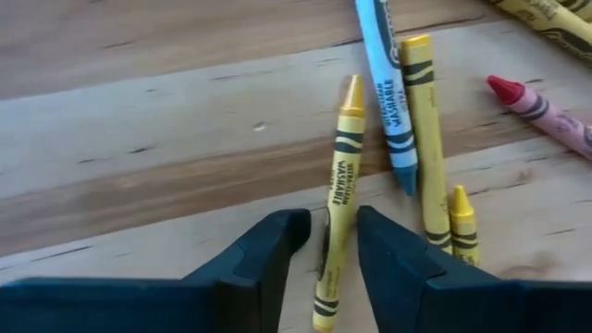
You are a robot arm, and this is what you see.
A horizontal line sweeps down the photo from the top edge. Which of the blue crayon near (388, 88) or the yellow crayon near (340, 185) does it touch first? the blue crayon
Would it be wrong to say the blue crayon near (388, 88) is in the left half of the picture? yes
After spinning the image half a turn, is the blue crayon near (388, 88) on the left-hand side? yes
